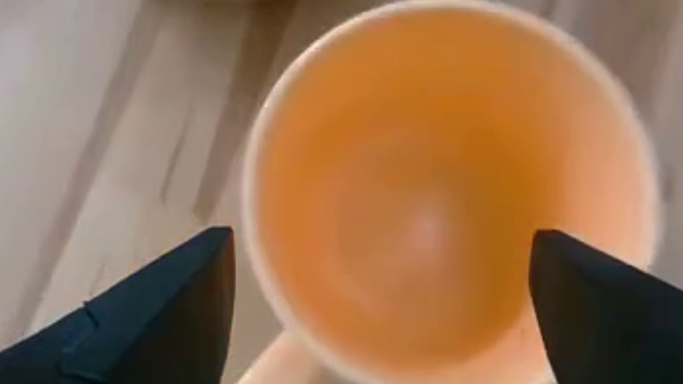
Would the gripper's fingertips be past the cup near column 381, row 276 after a 4 centimetres push forward? Write 1 for yes and 0 for no. -> 0
In the photo, which way is away from the cup near column 381, row 276 for the gripper, vertically speaking? -> up
